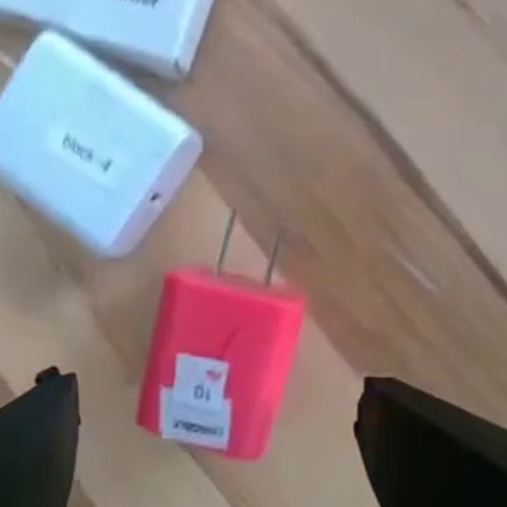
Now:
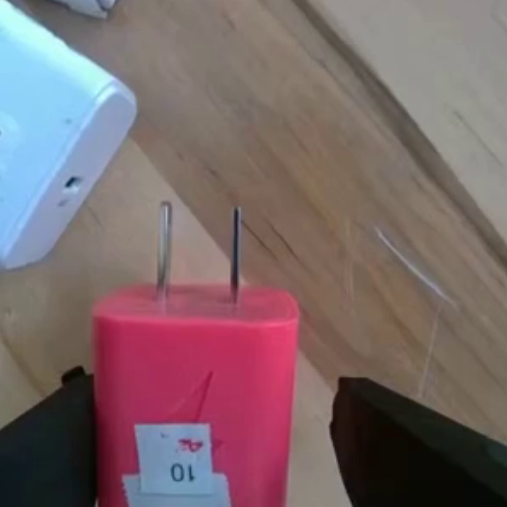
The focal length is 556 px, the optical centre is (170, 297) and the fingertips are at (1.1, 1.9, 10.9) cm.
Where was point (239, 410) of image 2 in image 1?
[253, 358]
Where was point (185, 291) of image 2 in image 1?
[233, 275]
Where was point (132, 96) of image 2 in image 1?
[200, 138]
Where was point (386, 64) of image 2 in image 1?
[389, 116]
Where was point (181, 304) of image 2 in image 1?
[229, 280]
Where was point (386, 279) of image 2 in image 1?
[390, 277]
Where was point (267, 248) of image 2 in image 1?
[299, 253]
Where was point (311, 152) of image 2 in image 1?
[335, 183]
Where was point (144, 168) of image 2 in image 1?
[208, 192]
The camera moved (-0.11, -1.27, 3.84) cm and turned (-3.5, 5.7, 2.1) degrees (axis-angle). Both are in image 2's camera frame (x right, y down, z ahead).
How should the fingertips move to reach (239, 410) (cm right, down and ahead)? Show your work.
Same point in image 1: (253, 358)
Lens distortion: small
Corrected for the turn = (253, 358) rotated by (3.5, -5.7, -2.1) degrees = (198, 321)
Shift in y = 321 - 410 = -89 px
Pixels from centre = 321 - 297 = 24 px
Depth = (focal length * move down - pixels from centre * move ahead) / shift = (556 * (-1.27) - 24 * 3.84) / (-89) = (-706.12 - 92.16) / (-89) = -798.28 / (-89) = 9.0 cm
Right of the camera = (x - centre x) * depth / focal length = (239 - 170) * 9.0 / 556 = 1.1 cm
Down from the camera = (y - centre y) * depth / focal length = (410 - 297) * 9.0 / 556 = 1.8 cm
Offset = (right, down, depth) - fingertips = (1.1, 1.8, 9.0) - (1.1, 1.9, 10.9) = (0.0, -0.1, -1.9) cm
Between the fingers? yes
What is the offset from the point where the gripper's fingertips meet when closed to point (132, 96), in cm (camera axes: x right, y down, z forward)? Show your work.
Same point in image 1: (200, 138)
Lens distortion: small
Corrected for the turn = (200, 138) rotated by (3.5, -5.7, -2.1) degrees = (138, 101)
Shift in x = 138 - 132 = 6 px, too small to triangulate
Estimated depth: about 9.9 cm
Right of the camera = (x - centre x) * depth / focal length = (132 - 170) * 9.9 / 556 = -0.7 cm
Down from the camera = (y - centre y) * depth / focal length = (96 - 297) * 9.9 / 556 = -3.6 cm
Offset = (right, down, depth) - fingertips = (-0.7, -3.6, 9.9) - (1.1, 1.9, 10.9) = (-1.8, -5.5, -1.0) cm
Between the fingers? no
